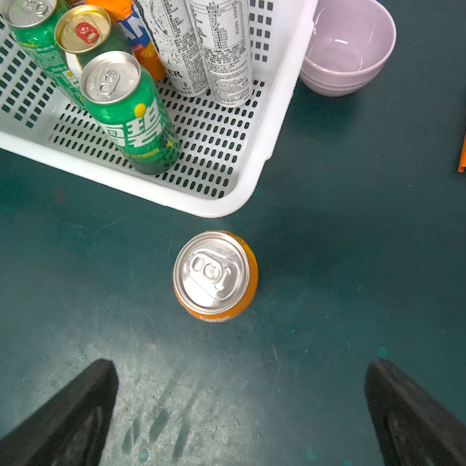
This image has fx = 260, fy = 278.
Centering the claw on the slim silver-white can at column 218, row 16 means moving it 17 millimeters to the left and 141 millimeters up.
For a straight-on approach to the green can at column 123, row 99, shift the end effector 98 millimeters to the left and 80 millimeters up.
Along the tool axis, the orange can at column 138, row 41 sits beyond the tool tip by 300 millimeters.
The end effector points straight at the orange can at column 138, row 41 after shifting 116 millimeters to the left and 134 millimeters up.
